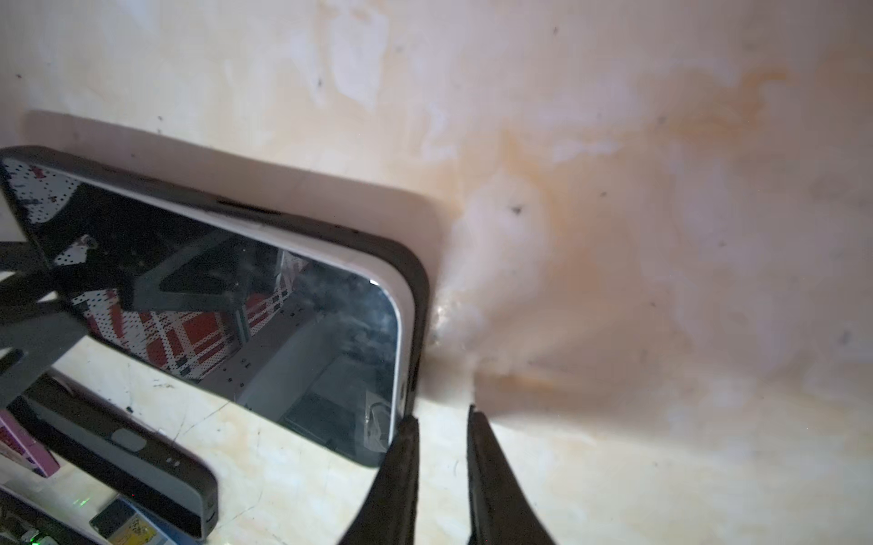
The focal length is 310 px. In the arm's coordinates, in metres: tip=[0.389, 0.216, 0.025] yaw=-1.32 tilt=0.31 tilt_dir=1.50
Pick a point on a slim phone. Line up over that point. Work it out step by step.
Slim phone: pixel (271, 305)
Where the gripper would land: (448, 413)
Error right in the image ~ -0.048 m
Error up in the image ~ 0.040 m
Image right, in the arm's axes = (cos(yaw), sin(yaw)) = (cos(-1.32), sin(-1.32)) = (0.248, -0.969)
Image up, in the arm's axes = (-sin(yaw), cos(yaw)) = (0.969, 0.248)
Move = error right * image right + error up * image up = -0.048 * (0.248, -0.969) + 0.040 * (0.969, 0.248) = (0.027, 0.056) m
Goal = tip + move = (0.389, 0.216) + (0.027, 0.056) = (0.416, 0.272) m
Length of the move = sqrt(0.027**2 + 0.056**2) = 0.062 m
Already lined up (within 0.02 m)? 0.062 >= 0.02, so no
